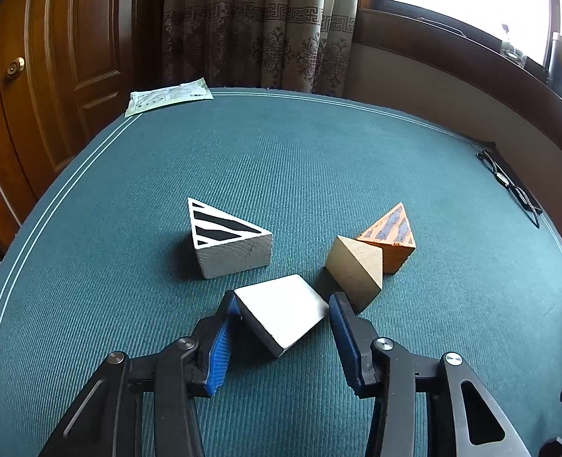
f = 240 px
* **distance camera to the surface at (150, 293):** 12.5 centimeters
* **the surface at (459, 235) camera range:** 18.2 centimeters
* **nearer to lens (the surface at (75, 206) / the surface at (306, 355)):** the surface at (306, 355)
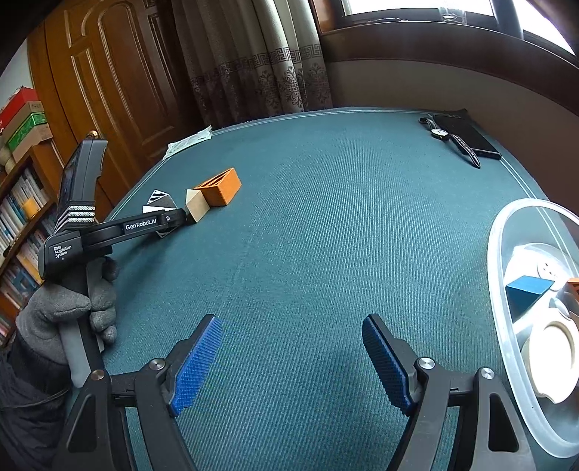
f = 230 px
* **distance camera to the surface at (313, 356):** 12.7 centimeters
* **the surface at (263, 140) camera range:** 40.3 centimeters
* **nearer to lens (the surface at (295, 121) / the surface at (174, 192)):** the surface at (174, 192)
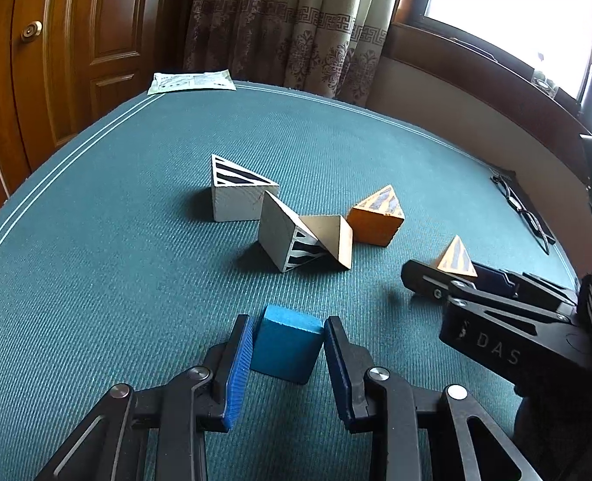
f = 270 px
* **distance camera to the surface at (389, 298):** 15.9 centimeters
* **the surface at (432, 52) camera range:** 47.1 centimeters
* **nearer to lens (the surface at (217, 218) / the surface at (171, 165)):** the surface at (217, 218)
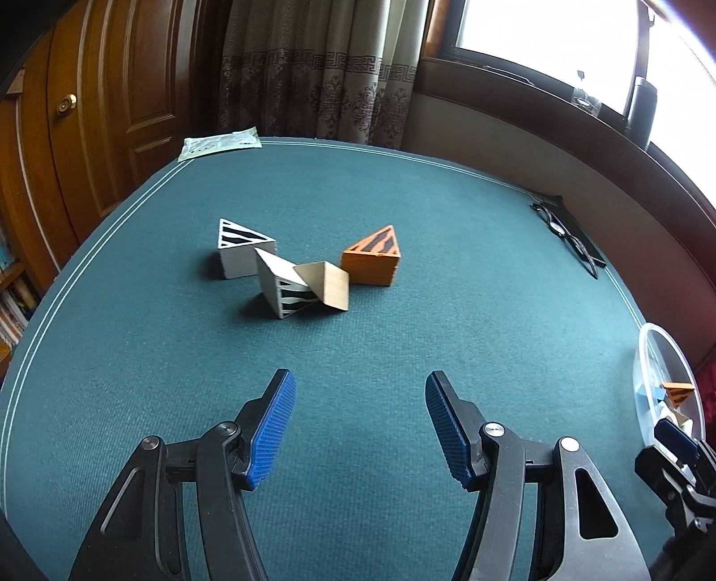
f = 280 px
* **distance camera to the surface at (502, 213):** 34.4 centimeters
* **the surface at (553, 298) camera range:** 23.6 centimeters
* **nearer to lens (the surface at (447, 309) / the surface at (219, 412)):** the surface at (219, 412)
